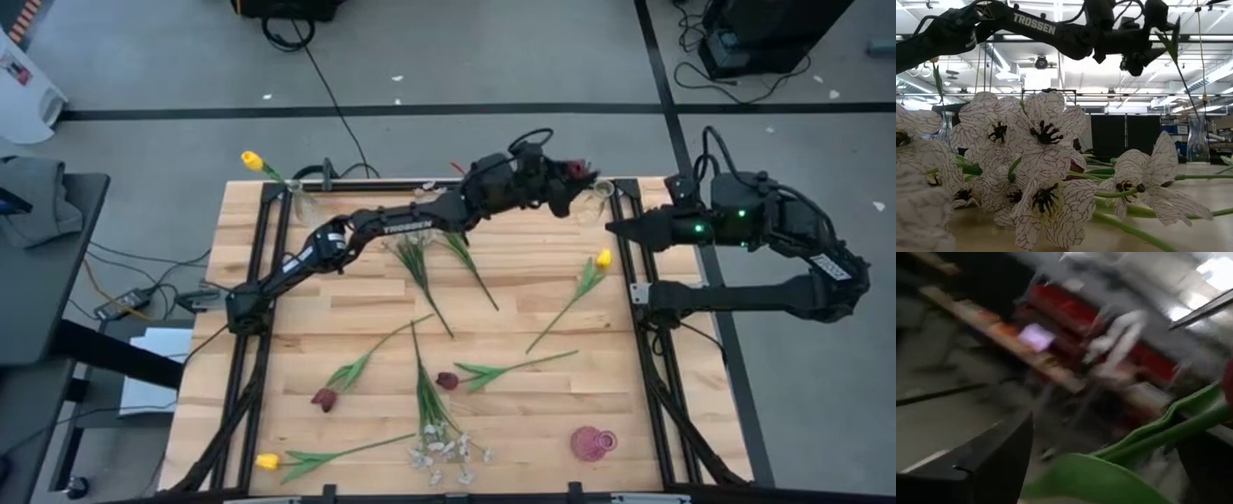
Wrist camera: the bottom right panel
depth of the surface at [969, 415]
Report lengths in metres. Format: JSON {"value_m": 2.41}
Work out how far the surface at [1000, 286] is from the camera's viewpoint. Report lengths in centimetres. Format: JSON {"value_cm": 368}
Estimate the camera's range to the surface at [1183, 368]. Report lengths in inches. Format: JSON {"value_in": 151}
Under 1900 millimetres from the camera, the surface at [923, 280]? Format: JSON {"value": false}
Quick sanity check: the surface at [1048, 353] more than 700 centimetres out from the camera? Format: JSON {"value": false}
